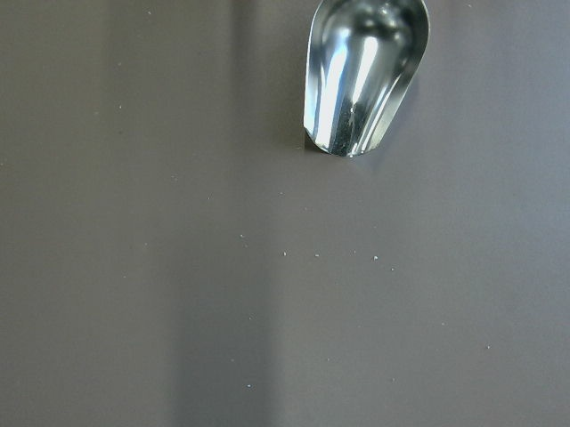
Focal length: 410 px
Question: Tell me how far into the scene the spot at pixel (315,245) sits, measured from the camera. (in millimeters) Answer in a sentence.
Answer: It's 368 millimeters away.

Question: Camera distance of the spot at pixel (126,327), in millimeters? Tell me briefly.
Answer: 376 millimeters or so.

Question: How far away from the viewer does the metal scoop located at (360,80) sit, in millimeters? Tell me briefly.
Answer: Around 352 millimeters.

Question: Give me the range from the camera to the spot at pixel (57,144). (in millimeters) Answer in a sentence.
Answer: I'd say 392 millimeters.

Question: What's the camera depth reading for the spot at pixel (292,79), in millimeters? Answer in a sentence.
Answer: It's about 379 millimeters away.

